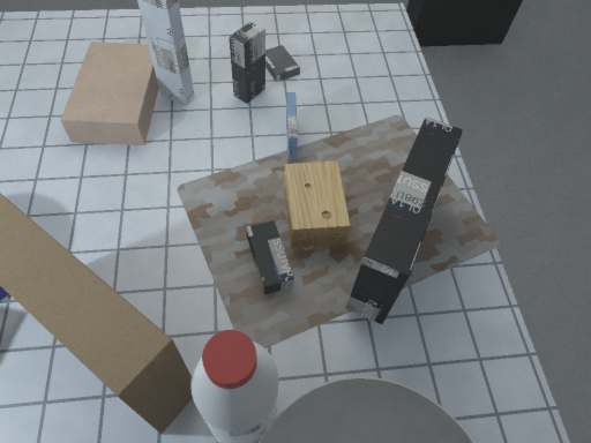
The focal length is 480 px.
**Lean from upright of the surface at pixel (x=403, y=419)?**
32°

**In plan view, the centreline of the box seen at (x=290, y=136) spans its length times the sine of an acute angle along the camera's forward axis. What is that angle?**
88°

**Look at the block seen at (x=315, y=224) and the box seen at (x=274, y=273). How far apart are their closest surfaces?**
1.1 cm

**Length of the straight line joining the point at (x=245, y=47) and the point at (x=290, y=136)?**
11.7 cm

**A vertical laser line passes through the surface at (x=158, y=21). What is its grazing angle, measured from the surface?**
0°

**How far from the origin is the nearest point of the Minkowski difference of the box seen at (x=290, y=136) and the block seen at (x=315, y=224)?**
3.1 cm

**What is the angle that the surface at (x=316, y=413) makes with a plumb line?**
31°

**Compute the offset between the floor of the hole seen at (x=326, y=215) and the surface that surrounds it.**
0.4 cm

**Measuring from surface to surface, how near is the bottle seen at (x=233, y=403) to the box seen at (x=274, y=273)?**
8.6 cm

